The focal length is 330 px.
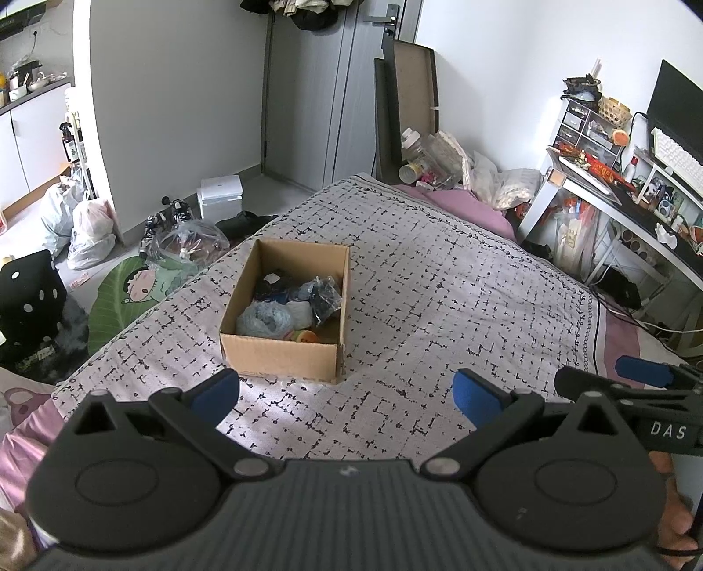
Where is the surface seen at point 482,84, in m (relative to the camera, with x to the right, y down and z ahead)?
(0.489, -0.755, 0.931)

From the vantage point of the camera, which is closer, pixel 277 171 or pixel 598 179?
pixel 598 179

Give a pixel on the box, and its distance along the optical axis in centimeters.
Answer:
(281, 356), 38.8 centimeters

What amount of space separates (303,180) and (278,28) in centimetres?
85.7

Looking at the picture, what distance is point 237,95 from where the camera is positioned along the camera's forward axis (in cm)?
134.0

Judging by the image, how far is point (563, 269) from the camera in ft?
3.139

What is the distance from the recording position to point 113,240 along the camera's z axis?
116.2 centimetres

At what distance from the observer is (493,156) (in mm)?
1070

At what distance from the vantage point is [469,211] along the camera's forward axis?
83.6 cm

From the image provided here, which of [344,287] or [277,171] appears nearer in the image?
[344,287]

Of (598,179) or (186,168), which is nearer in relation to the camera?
(598,179)

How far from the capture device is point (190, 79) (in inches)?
41.99

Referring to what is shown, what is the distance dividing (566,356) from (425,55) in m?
1.077

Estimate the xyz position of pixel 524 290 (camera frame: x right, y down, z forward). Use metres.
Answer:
(0.377, -0.005, 0.625)

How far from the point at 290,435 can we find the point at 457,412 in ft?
0.759

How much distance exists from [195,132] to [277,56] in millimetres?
567

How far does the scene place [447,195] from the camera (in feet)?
2.852

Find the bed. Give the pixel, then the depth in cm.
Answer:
(440, 272), 63.6 cm

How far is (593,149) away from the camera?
0.739 m
